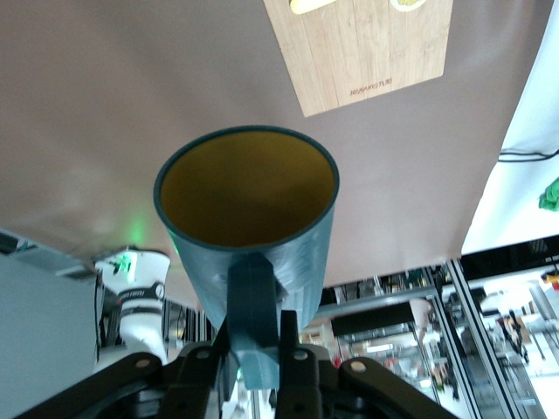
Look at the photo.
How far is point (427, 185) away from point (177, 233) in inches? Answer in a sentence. Point (427, 185) and point (177, 233) are 34.1 inches apart.
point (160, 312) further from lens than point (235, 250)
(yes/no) yes
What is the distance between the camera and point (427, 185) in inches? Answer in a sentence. The range from the camera to point (427, 185) is 34.7 inches.
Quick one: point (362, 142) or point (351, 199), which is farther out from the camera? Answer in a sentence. Between point (362, 142) and point (351, 199), the one that lies farther from the camera is point (351, 199).
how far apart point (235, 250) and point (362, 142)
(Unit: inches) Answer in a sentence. The segment joining point (235, 250) and point (362, 142) has a length of 24.8 inches.
